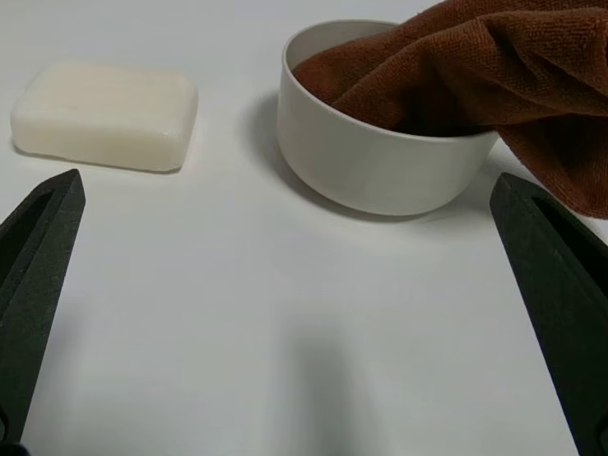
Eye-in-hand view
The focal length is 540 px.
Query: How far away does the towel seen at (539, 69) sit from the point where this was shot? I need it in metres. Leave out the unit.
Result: 0.210
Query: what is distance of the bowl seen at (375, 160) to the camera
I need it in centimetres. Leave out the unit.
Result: 24.0
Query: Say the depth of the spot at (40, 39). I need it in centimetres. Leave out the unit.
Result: 35.9
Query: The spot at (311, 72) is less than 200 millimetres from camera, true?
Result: no
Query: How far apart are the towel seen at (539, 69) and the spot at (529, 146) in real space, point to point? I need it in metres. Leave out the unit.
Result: 0.046
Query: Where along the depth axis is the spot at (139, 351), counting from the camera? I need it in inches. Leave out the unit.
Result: 7.7
